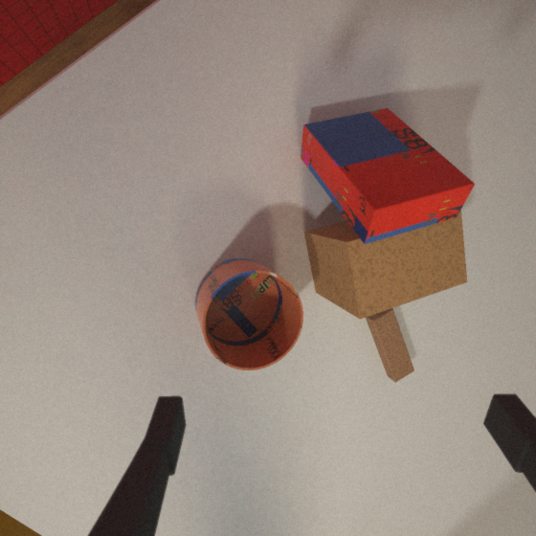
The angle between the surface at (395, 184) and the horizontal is 52°.
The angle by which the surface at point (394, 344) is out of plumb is 90°.
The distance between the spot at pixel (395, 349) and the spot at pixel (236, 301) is 15.1 centimeters.
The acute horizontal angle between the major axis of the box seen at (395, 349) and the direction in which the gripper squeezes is 66°.
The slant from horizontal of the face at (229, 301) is 0°.
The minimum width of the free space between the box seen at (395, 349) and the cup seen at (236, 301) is 8.2 centimeters.
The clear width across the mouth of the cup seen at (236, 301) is 6.5 centimeters.
